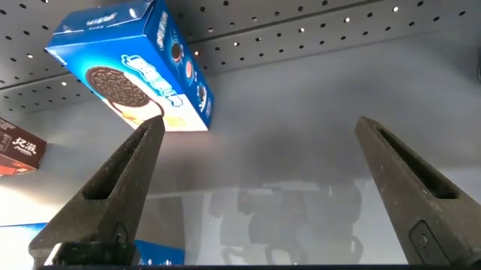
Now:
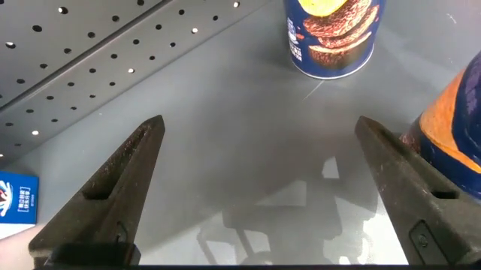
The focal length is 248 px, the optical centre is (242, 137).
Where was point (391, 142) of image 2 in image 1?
on the gripper
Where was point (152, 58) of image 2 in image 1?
[342, 38]
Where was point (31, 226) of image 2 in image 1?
[205, 130]
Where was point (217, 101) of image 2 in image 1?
[394, 89]
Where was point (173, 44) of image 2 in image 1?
[365, 33]
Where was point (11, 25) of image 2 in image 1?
out of view
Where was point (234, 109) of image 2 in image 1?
[409, 99]
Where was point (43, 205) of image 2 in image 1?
[216, 117]
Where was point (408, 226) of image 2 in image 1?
on the gripper
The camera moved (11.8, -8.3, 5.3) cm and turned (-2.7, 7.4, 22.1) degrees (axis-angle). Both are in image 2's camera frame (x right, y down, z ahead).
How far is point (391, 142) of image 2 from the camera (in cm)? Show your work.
Same point in image 1: it moves with the camera, so can't triangulate
Depth: about 10.4 cm
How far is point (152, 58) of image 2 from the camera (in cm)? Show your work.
Same point in image 1: (342, 38)
Lens distortion: small
With the camera's turn undone = (342, 38) rotated by (2.7, -7.4, -22.1) degrees = (263, 4)
Shift in x = 263 - 152 = 111 px
Pixels from centre = 263 - 242 = 21 px
Depth = (focal length * move right - pixels from centre * move ahead) / shift = (248 * 11.8 - 21 * 5.3) / 111 = (2926.4 - 111.3) / 111 = 2815.1 / 111 = 25.4 cm
